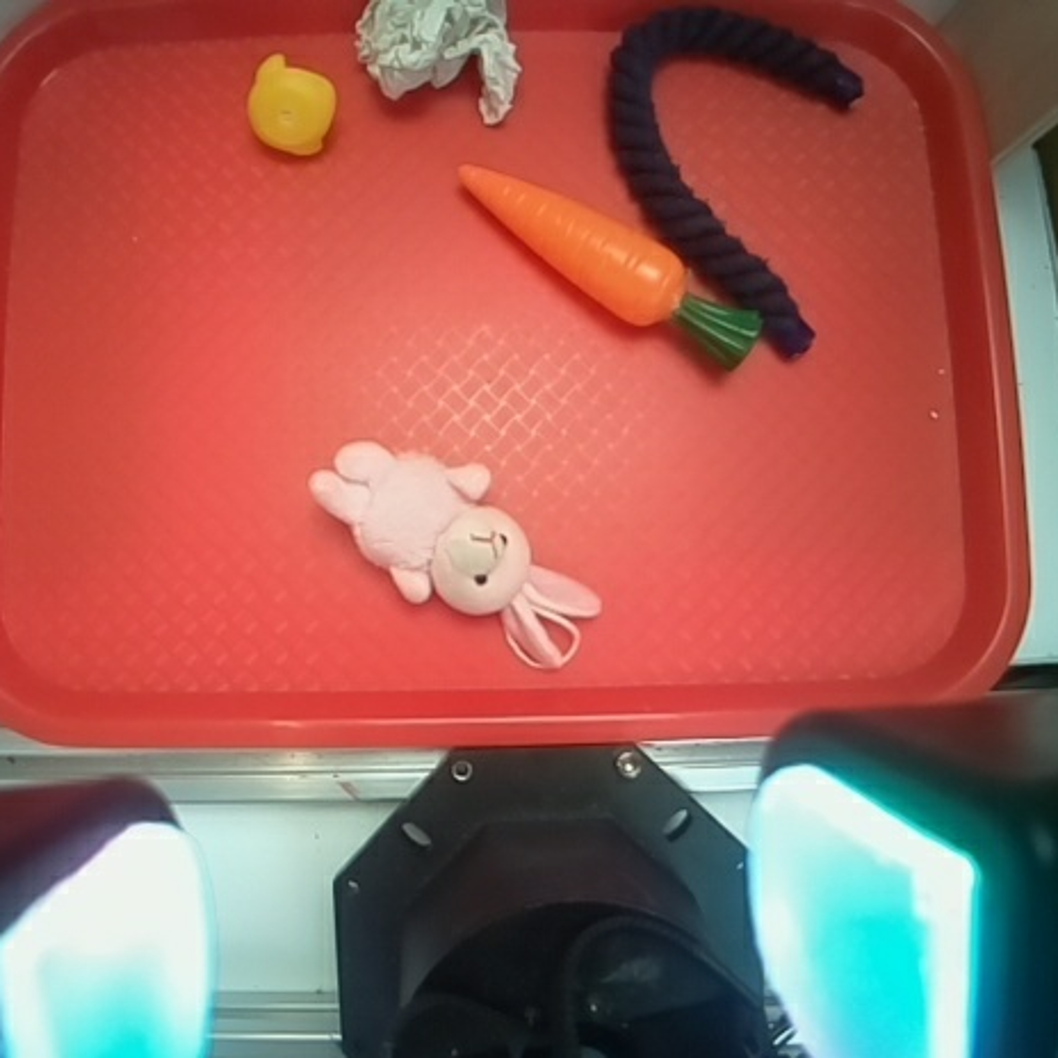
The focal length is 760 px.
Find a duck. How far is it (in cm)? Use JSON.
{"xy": [293, 108], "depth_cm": 27.1}
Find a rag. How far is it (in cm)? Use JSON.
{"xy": [436, 46], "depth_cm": 26.1}
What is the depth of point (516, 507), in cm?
28.2
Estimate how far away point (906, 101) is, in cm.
30.1
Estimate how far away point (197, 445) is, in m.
0.282
